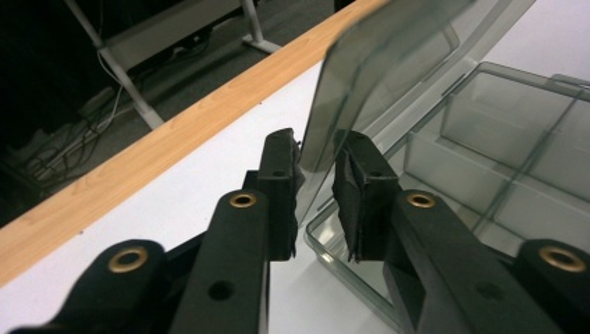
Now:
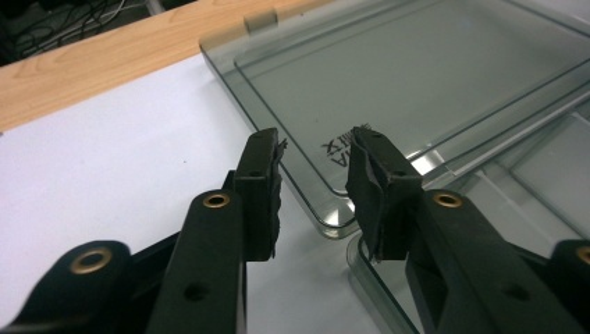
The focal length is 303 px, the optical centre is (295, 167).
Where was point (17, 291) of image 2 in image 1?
hidden
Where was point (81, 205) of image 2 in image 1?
hidden
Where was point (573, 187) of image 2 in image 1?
[435, 172]
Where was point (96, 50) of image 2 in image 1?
[125, 161]
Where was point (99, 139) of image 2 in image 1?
[146, 219]
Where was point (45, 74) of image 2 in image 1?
[93, 187]
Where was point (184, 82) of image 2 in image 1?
[193, 169]
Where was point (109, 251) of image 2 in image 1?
on the gripper
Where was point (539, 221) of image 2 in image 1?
hidden
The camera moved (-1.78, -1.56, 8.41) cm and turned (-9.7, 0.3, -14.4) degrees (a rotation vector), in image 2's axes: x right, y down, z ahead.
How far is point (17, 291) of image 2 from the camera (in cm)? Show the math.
In image 1: hidden, so can't triangulate
Estimated depth ≈ 12.1 cm
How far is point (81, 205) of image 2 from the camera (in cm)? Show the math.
In image 1: hidden, so can't triangulate
Estimated depth ≈ 14.4 cm
